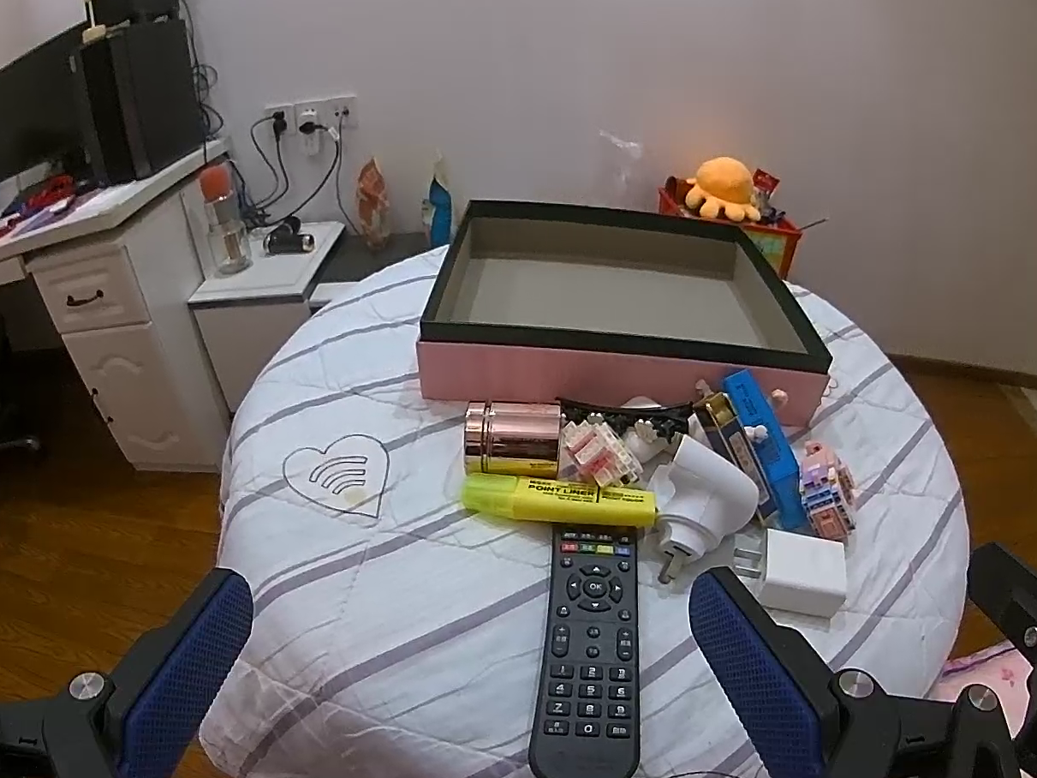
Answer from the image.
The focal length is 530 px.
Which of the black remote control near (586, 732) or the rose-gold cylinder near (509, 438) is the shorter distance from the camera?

The black remote control

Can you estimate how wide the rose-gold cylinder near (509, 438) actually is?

5.1cm

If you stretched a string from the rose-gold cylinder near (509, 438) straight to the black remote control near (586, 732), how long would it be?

15.6cm

